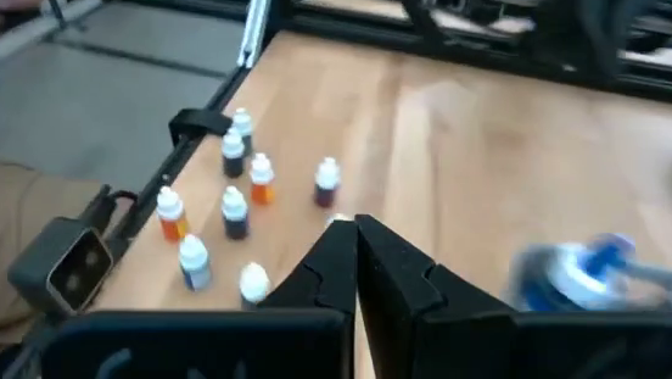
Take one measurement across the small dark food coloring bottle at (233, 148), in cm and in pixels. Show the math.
Actual size ~ 4.4 cm
Opposite edges: (233, 128), (233, 177)
Size in the image = 177 - 128 = 49 px
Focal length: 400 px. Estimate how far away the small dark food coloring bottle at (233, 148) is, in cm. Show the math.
Depth = focal length * actual size / size in the image = 400 * 4.4 / 49 = 35.9 cm
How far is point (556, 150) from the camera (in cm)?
41.4
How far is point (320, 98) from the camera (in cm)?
45.0
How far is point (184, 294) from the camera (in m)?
0.270
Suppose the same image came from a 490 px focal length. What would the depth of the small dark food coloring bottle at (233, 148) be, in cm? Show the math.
Depth = focal length * actual size / size in the image = 490 * 4.4 / 49 = 44.0 cm
